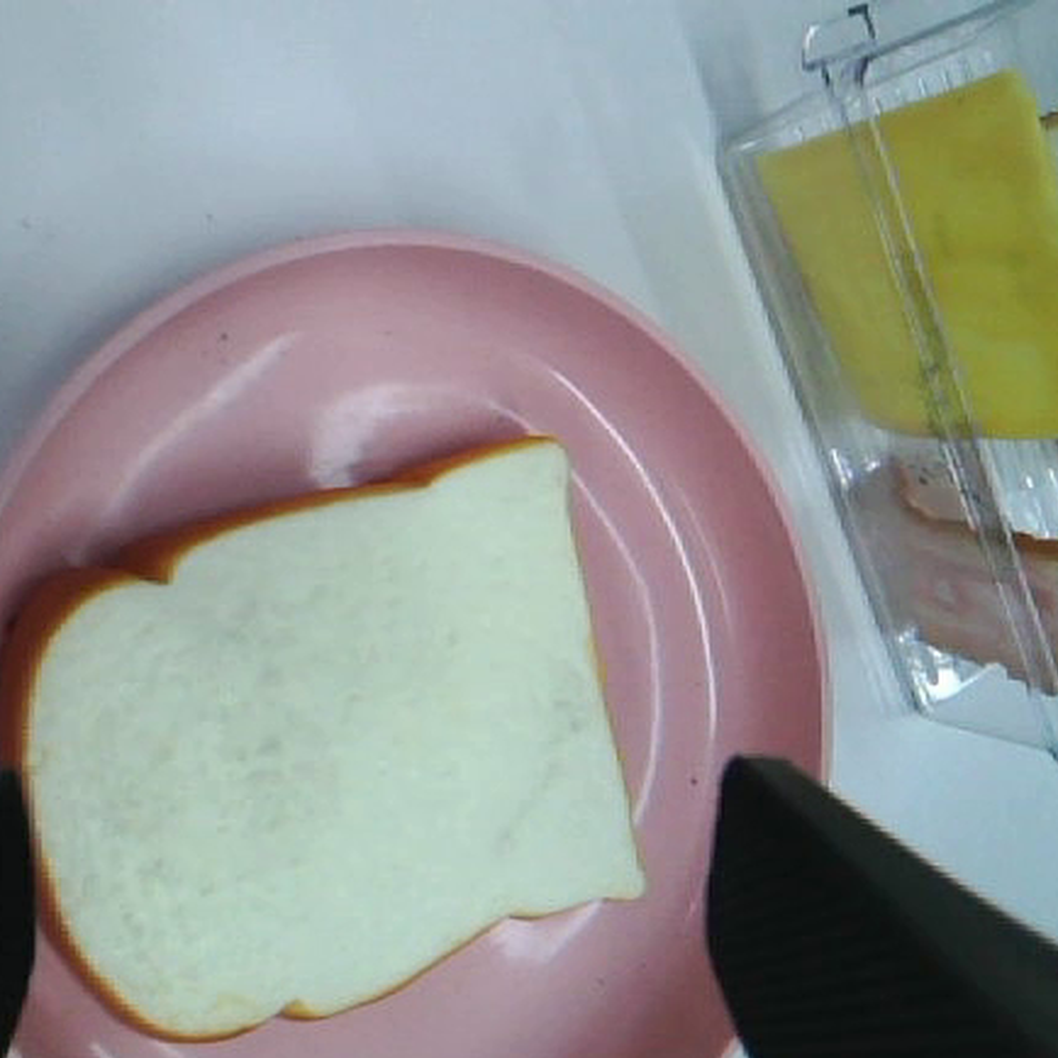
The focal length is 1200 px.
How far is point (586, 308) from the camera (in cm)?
26.5
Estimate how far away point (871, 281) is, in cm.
29.9
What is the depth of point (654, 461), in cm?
29.1
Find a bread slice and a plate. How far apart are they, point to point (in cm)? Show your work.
Bread slice: at (310, 732), depth ≈ 23.8 cm
Plate: at (342, 359), depth ≈ 26.2 cm
Offset across the image ≈ 7.8 cm
Depth offset = 26.2 − 23.8 = 2.4 cm
Straight-line distance = √(offset across the image² + depth offset²) = √(7.8² + 2.4²) = 8.2 cm
